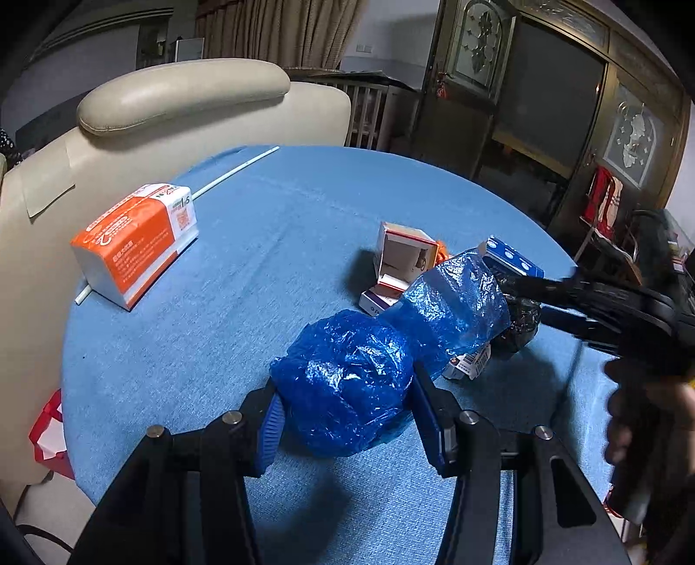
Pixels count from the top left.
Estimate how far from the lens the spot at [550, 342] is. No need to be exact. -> 243 mm
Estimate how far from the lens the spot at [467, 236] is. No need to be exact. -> 378 mm
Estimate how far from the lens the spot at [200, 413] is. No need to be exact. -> 153 mm
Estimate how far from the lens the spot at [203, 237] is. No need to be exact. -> 286 mm
